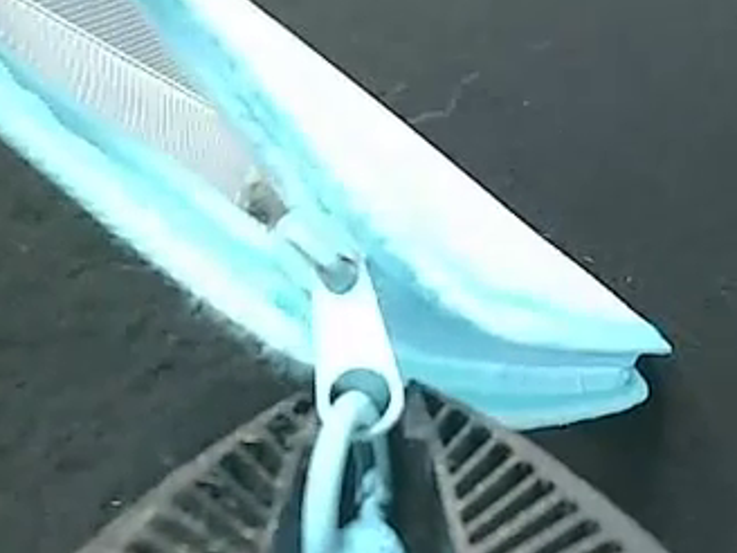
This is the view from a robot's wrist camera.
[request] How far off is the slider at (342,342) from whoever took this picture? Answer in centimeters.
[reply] 13.3 centimeters
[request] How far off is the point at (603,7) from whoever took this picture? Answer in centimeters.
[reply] 43.9 centimeters
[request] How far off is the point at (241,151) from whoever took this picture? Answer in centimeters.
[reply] 14.8 centimeters
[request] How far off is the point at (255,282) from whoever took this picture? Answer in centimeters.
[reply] 14.5 centimeters
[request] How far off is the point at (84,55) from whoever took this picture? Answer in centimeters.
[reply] 15.2 centimeters
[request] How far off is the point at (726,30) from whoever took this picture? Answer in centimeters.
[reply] 43.5 centimeters
